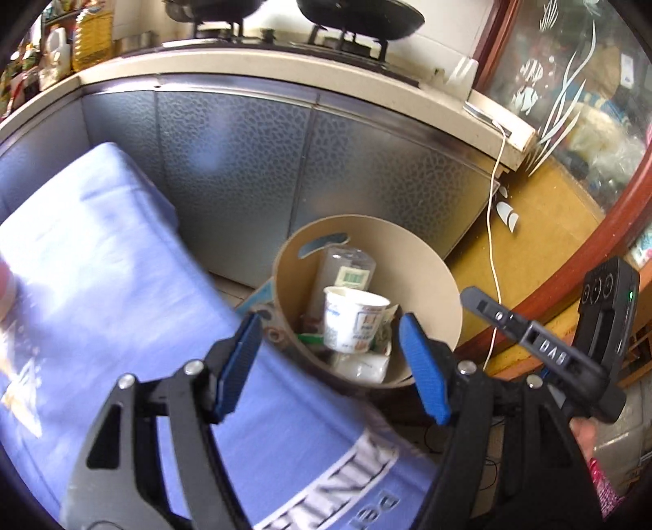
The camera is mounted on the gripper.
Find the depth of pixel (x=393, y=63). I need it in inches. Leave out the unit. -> 25.7
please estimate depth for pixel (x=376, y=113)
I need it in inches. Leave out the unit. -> 14.1
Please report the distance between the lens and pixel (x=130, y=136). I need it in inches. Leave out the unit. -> 17.6
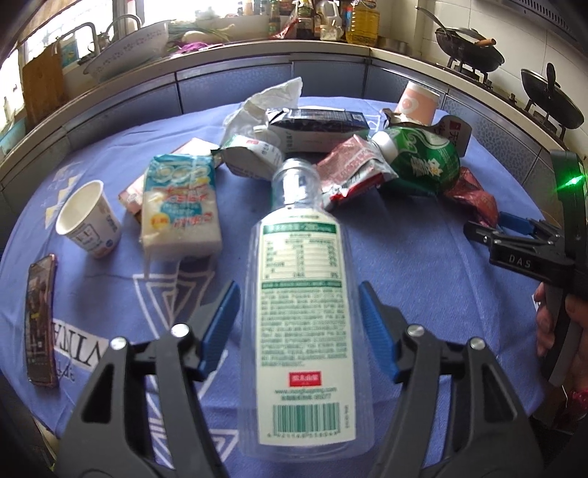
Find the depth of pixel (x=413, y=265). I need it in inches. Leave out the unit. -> 6.8
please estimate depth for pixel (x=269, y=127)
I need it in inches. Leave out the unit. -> 9.0
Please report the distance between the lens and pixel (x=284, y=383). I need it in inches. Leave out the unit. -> 2.9
